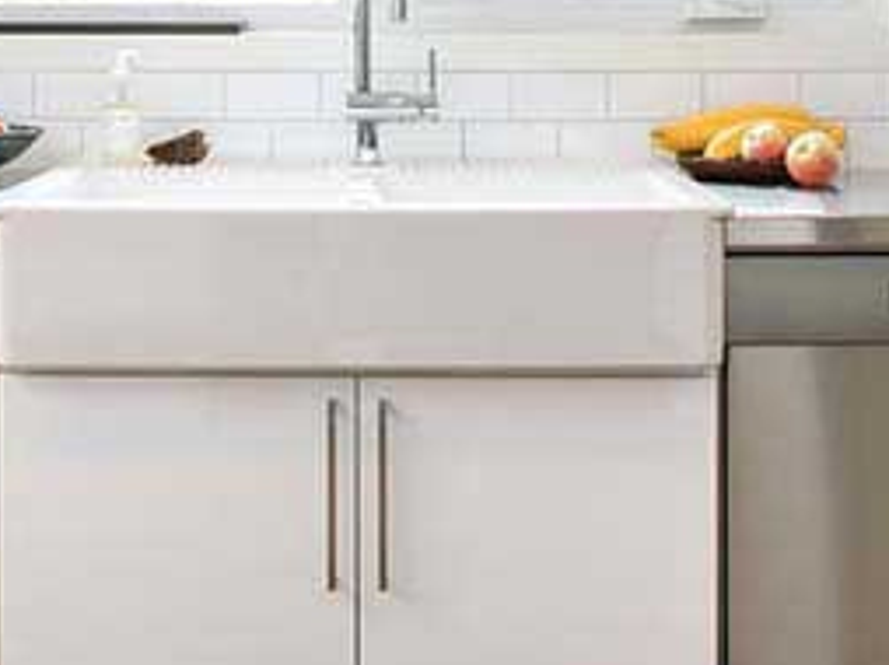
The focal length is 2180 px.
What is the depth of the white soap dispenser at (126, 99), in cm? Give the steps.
Endpoints: (119, 49), (124, 164)
Physical size: about 17.3 cm
Size in the image = sqrt((124 - 119)^2 + (164 - 49)^2) = 115 px
Depth = focal length * physical size / size in the image = 2180 * 17.3 / 115 = 327.9 cm
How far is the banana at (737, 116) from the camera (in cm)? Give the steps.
Endpoints: (651, 141), (809, 110)
Physical size: about 23.6 cm
Size in the image = sqrt((809 - 651)^2 + (141 - 110)^2) = 161 px
Depth = focal length * physical size / size in the image = 2180 * 23.6 / 161 = 319.6 cm
